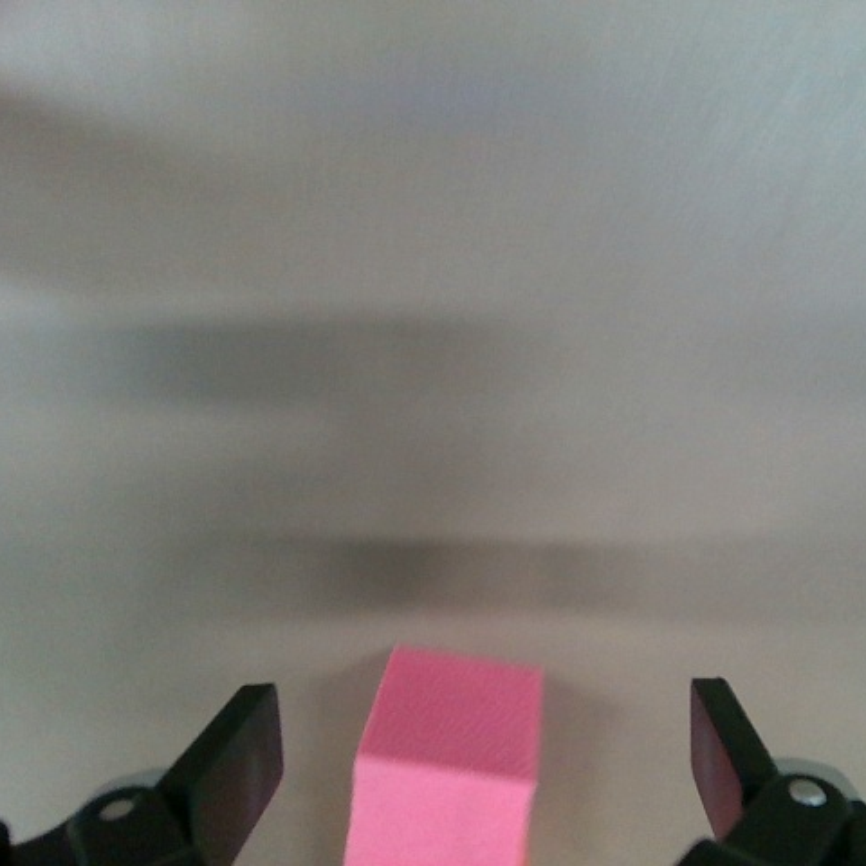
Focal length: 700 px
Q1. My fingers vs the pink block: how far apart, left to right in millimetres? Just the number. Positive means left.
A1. +16

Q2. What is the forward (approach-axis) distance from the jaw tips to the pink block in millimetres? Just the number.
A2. 49

